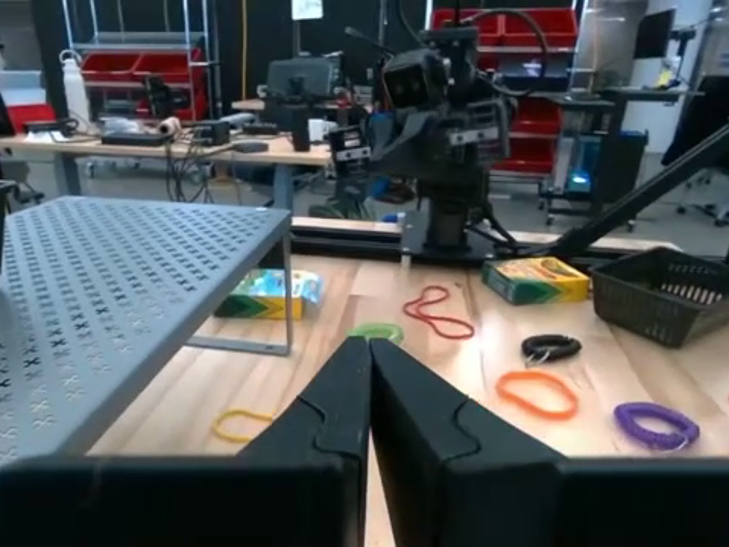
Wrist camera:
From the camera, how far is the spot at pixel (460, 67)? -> Approximately 20.6 inches
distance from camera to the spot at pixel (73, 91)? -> Approximately 90.7 inches
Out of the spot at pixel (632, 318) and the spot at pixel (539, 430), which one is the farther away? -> The spot at pixel (632, 318)
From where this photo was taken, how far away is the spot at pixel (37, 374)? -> Approximately 7.1 inches
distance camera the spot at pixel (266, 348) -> Approximately 18.1 inches
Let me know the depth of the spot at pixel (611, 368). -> Approximately 18.1 inches
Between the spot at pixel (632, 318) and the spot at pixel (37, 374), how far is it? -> Approximately 20.7 inches
